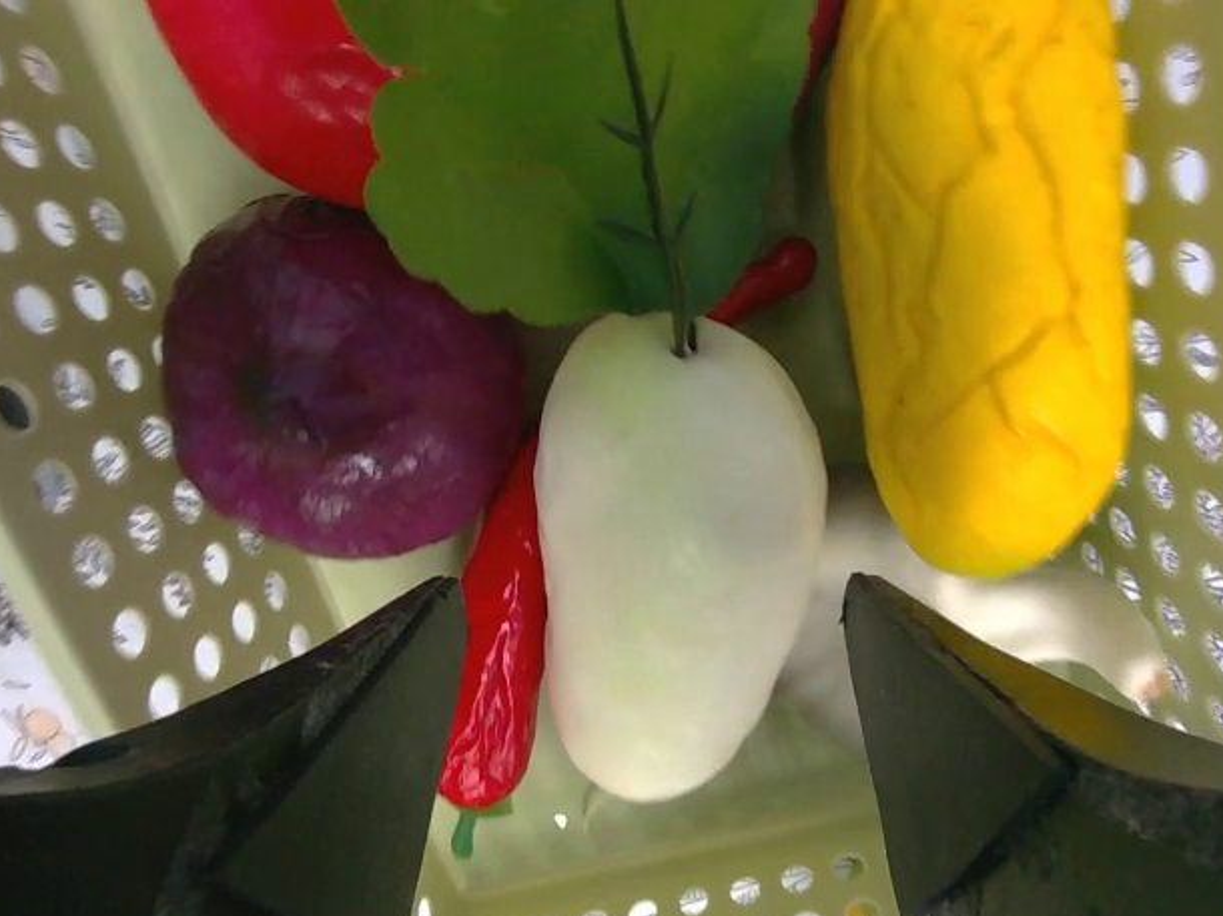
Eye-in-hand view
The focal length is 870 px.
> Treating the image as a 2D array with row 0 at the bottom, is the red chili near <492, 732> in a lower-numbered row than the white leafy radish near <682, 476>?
Yes.
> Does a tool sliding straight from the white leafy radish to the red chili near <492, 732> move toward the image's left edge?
Yes.
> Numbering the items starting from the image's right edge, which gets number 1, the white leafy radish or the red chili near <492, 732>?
The white leafy radish.
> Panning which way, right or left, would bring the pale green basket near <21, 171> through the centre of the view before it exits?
Left.
